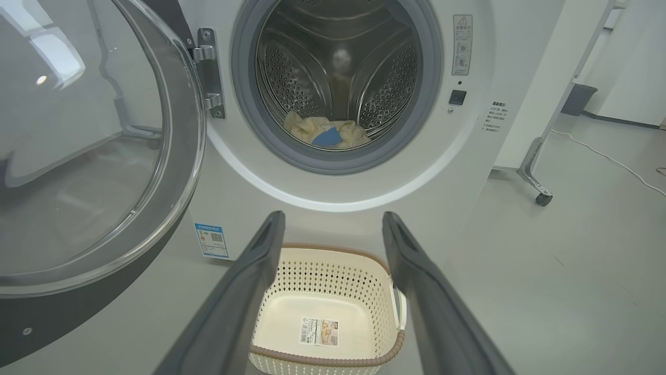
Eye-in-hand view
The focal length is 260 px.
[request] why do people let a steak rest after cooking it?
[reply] resting helps the meat hold on to its juices when you cut it.
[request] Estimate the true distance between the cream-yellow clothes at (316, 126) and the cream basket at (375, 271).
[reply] roughly 36.5 cm
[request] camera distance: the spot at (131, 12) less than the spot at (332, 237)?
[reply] yes
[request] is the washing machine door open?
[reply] yes, the door is swung wide open.
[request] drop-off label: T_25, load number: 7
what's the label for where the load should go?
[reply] T_25
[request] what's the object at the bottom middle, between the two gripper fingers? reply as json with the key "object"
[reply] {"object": "basket"}
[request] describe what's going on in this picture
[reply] a gripper is pointed at a white front-loading washing machine with some fabric in its drum. a cream basket with a brown rim sits on the floor in front of it. the floor is pale grey, and there's a wheeled stand leg off to the right.
